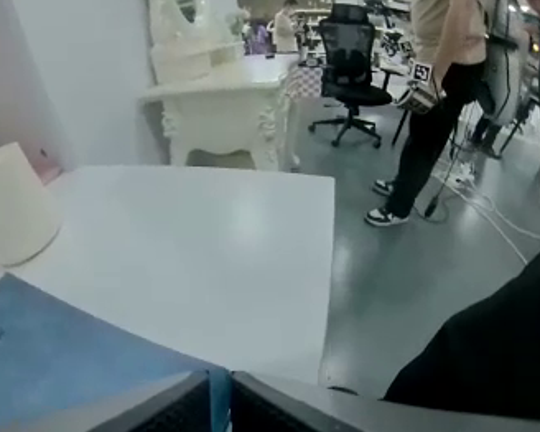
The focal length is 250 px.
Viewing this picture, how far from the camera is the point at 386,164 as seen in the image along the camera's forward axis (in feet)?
6.169

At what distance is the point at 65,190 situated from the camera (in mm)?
256

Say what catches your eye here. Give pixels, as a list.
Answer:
- cover [216, 411]

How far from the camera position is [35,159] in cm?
30.2

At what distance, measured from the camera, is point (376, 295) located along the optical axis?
3.193 feet

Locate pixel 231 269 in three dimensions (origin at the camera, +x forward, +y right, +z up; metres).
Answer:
(0.161, -0.025, -0.036)

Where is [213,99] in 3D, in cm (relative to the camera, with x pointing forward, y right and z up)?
(73.9, -16.6, 36.6)

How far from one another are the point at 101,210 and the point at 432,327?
1.130 metres

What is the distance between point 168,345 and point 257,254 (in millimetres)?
84

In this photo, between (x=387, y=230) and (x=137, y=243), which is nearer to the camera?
(x=137, y=243)

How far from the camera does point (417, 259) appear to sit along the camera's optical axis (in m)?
1.145

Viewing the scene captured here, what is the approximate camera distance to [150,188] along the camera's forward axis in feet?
0.804

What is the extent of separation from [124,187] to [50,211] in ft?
0.280

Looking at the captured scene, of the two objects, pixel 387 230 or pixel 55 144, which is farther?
pixel 387 230

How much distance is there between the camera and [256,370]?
0.110 m

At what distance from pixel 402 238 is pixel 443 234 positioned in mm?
286

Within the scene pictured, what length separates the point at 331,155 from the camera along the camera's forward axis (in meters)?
1.932

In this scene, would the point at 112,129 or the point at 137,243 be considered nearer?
the point at 137,243
